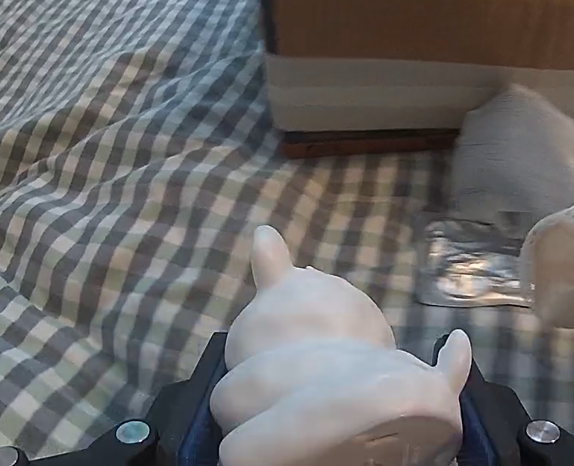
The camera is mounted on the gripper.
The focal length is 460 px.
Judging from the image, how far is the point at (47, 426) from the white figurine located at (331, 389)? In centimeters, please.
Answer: 12.3 centimeters
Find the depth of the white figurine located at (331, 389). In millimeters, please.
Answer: 76 millimeters
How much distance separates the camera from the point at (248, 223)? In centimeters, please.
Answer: 21.3 centimeters
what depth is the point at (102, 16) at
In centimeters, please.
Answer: 39.9 centimeters
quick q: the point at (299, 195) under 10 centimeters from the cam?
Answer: No
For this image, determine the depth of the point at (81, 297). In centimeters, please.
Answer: 20.0 centimeters
